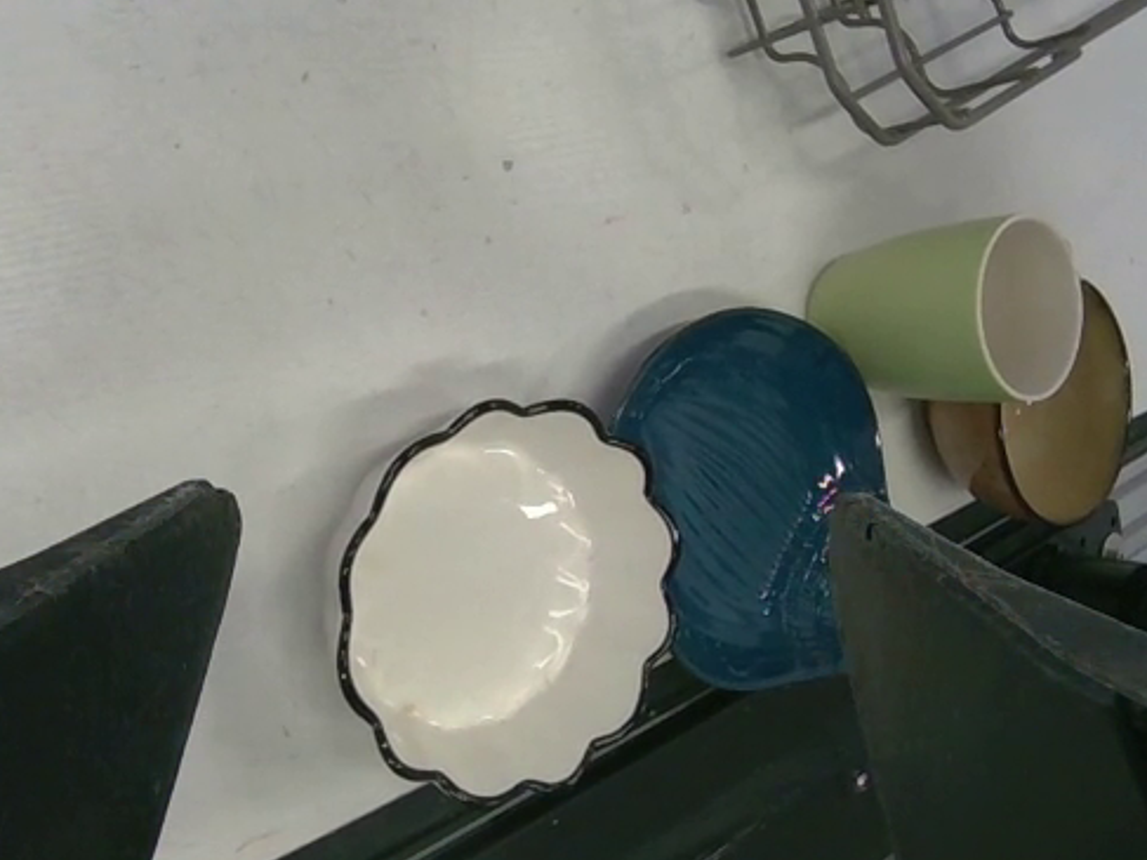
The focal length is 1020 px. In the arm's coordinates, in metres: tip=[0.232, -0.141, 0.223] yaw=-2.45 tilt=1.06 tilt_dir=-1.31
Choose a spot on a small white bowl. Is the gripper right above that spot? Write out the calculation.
Small white bowl: pixel (514, 540)
Going straight down, the gripper lands at: (149, 465)
Gap right in the image ≈ 0.139 m
Gap up in the image ≈ -0.032 m
Image right, in the arm's axes = (cos(yaw), sin(yaw)) = (cos(-2.45), sin(-2.45)) = (-0.770, -0.638)
Image up, in the arm's axes = (-sin(yaw), cos(yaw)) = (0.638, -0.770)
Move = gap right × image right + gap up × image up = 0.139 × (-0.770, -0.638) + (-0.032) × (0.638, -0.770) = (-0.127, -0.064) m
Target = tip + move = (0.232, -0.141) + (-0.127, -0.064) = (0.105, -0.205) m
Length of the move = √((-0.127)² + (-0.064)²) = 0.142 m
Lined up (within 0.02 m)? 0.142 ≥ 0.02, so no
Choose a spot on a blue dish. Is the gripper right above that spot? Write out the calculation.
Blue dish: pixel (745, 415)
Going straight down, the gripper lands at: (149, 465)
Gap right in the image ≈ 0.238 m
Gap up in the image ≈ 0.018 m
Image right, in the arm's axes = (cos(yaw), sin(yaw)) = (cos(-2.45), sin(-2.45)) = (-0.770, -0.638)
Image up, in the arm's axes = (-sin(yaw), cos(yaw)) = (0.638, -0.770)
Move = gap right × image right + gap up × image up = 0.238 × (-0.770, -0.638) + 0.018 × (0.638, -0.770) = (-0.172, -0.166) m
Target = tip + move = (0.232, -0.141) + (-0.172, -0.166) = (0.060, -0.307) m
Length of the move = √((-0.172)² + (-0.166)²) = 0.239 m
Lined up (within 0.02 m)? 0.239 ≥ 0.02, so no
